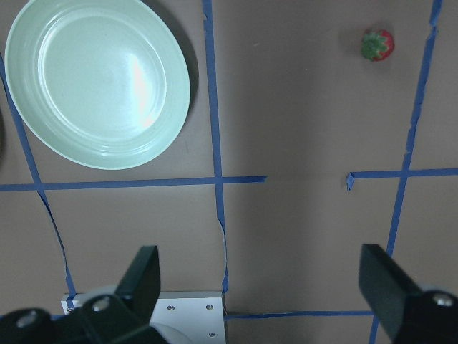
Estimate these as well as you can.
How far is it from the fingertips to the strawberry? Roughly is fine. -> About 0.28 m
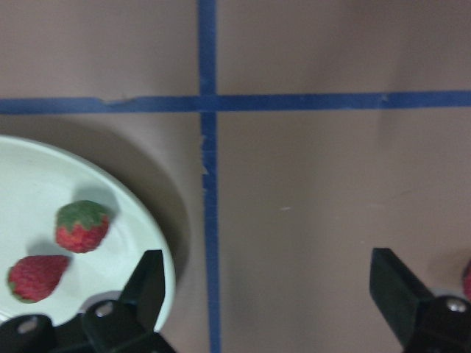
How far is it from the fingertips to the strawberry at (82, 220)? Roughly is fine. -> About 0.11 m
